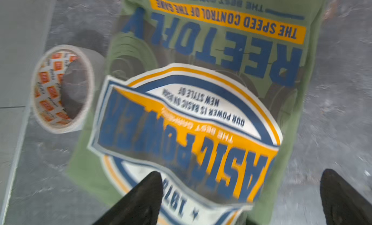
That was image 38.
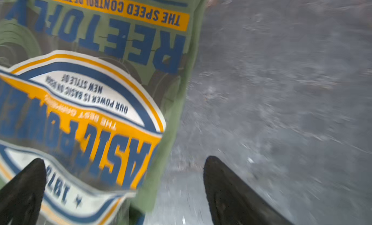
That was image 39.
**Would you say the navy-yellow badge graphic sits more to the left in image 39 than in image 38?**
Yes

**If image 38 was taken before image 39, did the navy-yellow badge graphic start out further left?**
No

